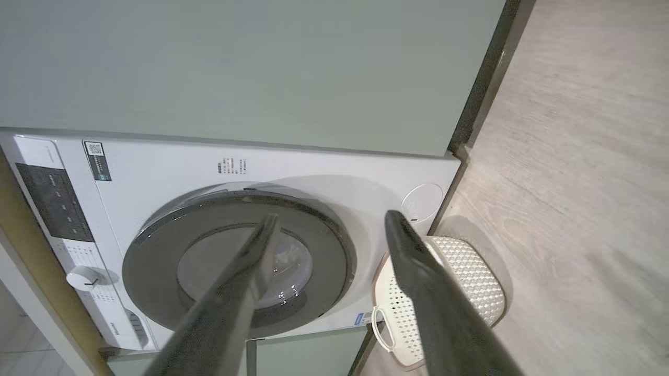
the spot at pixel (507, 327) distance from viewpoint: 0.462 metres
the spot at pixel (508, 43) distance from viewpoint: 0.465 metres
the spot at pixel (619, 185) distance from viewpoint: 0.316 metres
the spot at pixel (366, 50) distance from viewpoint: 0.390 metres
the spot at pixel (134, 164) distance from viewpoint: 0.395 metres
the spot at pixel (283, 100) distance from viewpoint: 0.397 metres
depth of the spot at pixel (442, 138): 0.508 metres
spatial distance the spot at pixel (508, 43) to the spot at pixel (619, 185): 0.310 metres
